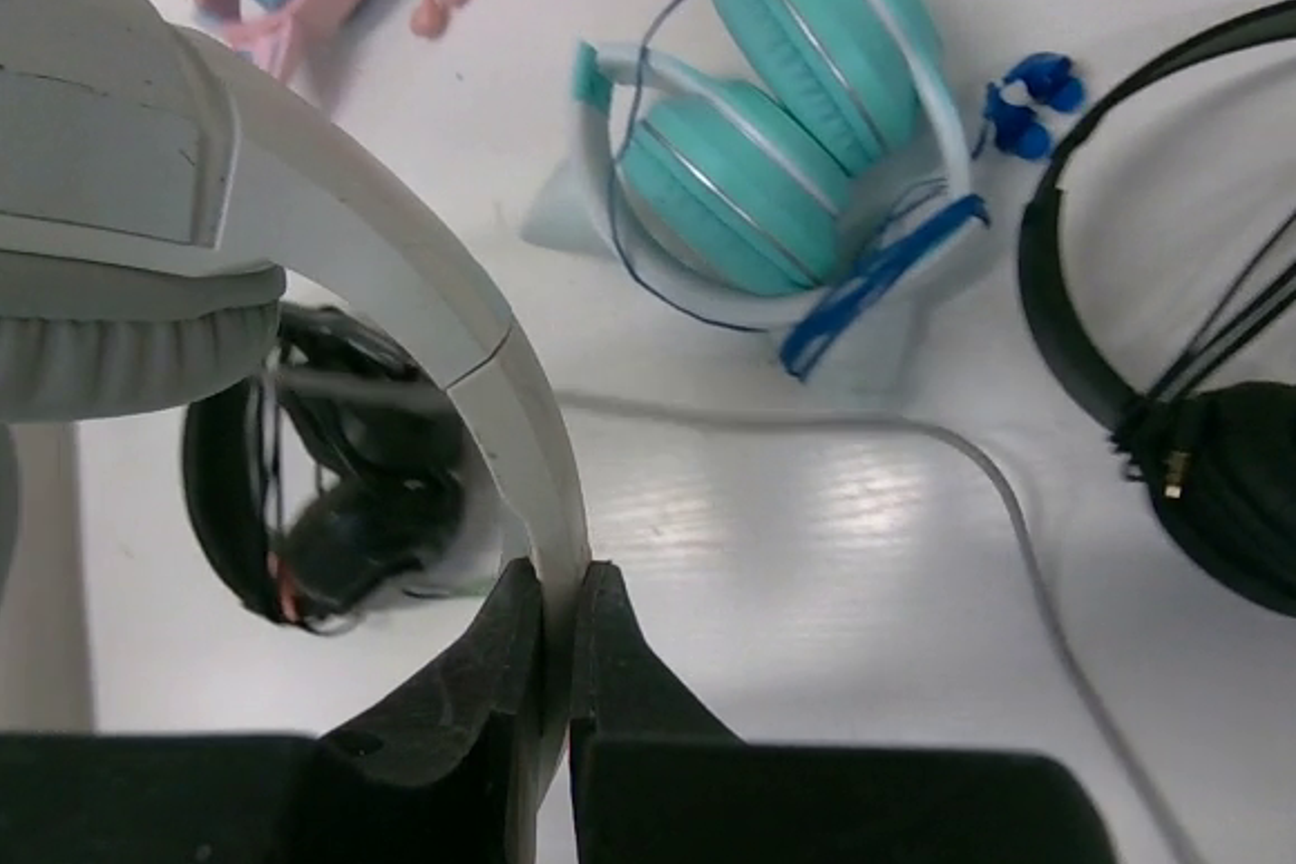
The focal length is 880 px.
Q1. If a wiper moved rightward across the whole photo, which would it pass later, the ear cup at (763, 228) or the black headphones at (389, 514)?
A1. The ear cup.

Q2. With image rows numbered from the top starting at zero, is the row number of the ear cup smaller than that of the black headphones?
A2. Yes.

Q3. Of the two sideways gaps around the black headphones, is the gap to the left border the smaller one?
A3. Yes.

